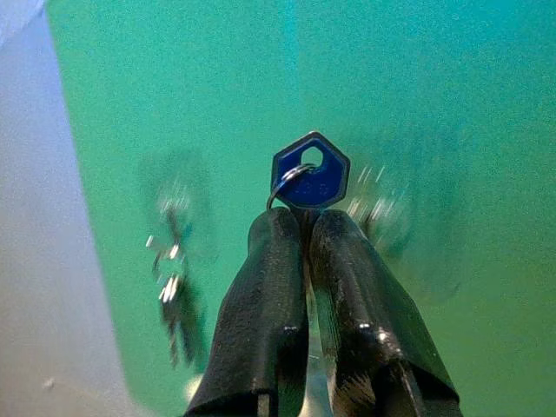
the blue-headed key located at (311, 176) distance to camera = 9.7cm
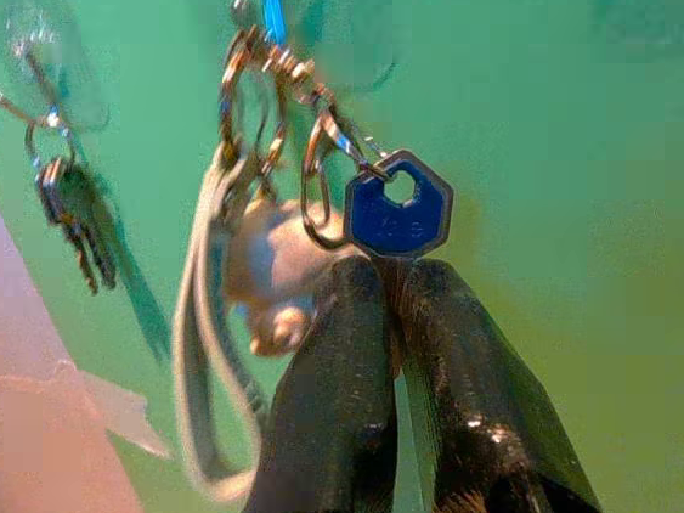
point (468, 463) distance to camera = 5.9cm
